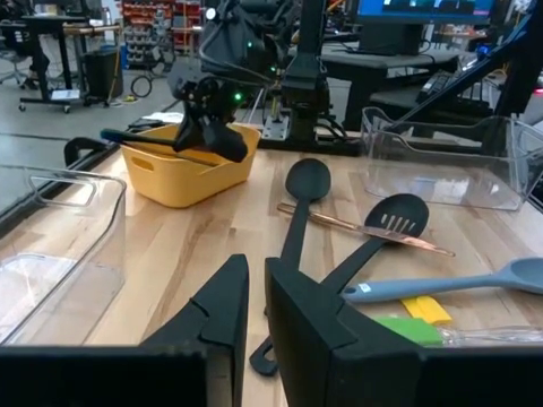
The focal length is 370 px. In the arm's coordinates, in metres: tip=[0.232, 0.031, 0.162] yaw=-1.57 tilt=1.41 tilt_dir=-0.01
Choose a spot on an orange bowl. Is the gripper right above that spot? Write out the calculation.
Orange bowl: pixel (188, 164)
Where the gripper would land: below the picture
Gap right in the picture ≈ -0.057 m
Gap up in the picture ≈ 0.389 m
Picture right, in the arm's axes = (cos(yaw), sin(yaw)) = (cos(-1.57), sin(-1.57)) = (0.001, -1.000)
Picture up, in the arm's axes = (-sin(yaw), cos(yaw)) = (1.000, 0.001)
Move = gap right * picture right + gap up * picture up = -0.057 * (0.001, -1.000) + 0.389 * (1.000, 0.001) = (0.389, 0.057) m
Target = tip + move = (0.232, 0.031) + (0.389, 0.057) = (0.621, 0.088) m
Length of the move = sqrt(0.389^2 + 0.057^2) = 0.393 m
Lined up (within 0.02 m)? 0.393 >= 0.02, so no
